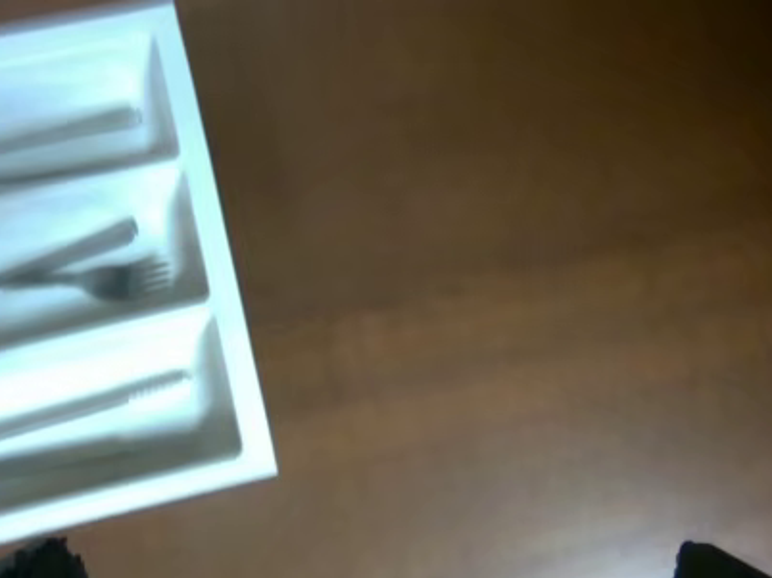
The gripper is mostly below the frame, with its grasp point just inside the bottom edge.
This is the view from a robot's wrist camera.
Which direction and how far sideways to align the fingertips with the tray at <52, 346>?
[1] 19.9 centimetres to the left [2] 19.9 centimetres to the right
[1] 19.9 centimetres to the left
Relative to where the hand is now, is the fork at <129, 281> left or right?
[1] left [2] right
[1] left
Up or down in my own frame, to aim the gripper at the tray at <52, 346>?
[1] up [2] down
[2] down
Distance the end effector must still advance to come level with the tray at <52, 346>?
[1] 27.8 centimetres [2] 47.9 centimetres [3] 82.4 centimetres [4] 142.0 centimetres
[1] 27.8 centimetres
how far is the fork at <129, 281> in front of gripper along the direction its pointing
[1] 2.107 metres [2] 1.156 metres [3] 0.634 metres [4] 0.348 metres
[4] 0.348 metres
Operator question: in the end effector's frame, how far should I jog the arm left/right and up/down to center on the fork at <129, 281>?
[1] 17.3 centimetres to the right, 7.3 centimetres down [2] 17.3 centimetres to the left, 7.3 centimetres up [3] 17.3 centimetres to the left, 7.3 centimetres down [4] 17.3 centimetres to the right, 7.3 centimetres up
[3] 17.3 centimetres to the left, 7.3 centimetres down
